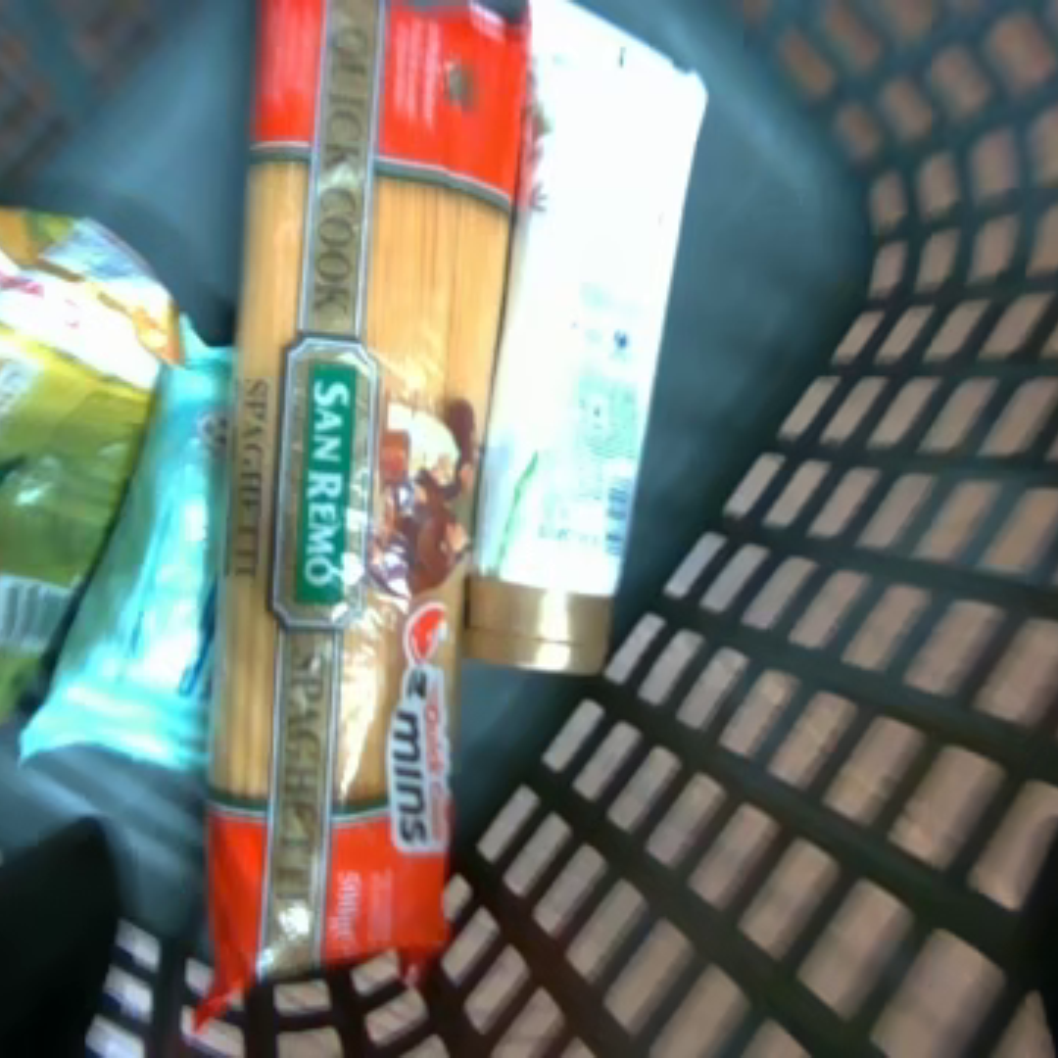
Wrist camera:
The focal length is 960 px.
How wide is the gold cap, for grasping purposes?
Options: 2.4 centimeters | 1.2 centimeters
2.4 centimeters
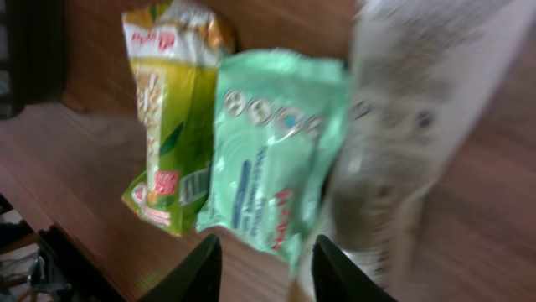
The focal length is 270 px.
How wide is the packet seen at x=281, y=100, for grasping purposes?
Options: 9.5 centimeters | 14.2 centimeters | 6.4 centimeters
6.4 centimeters
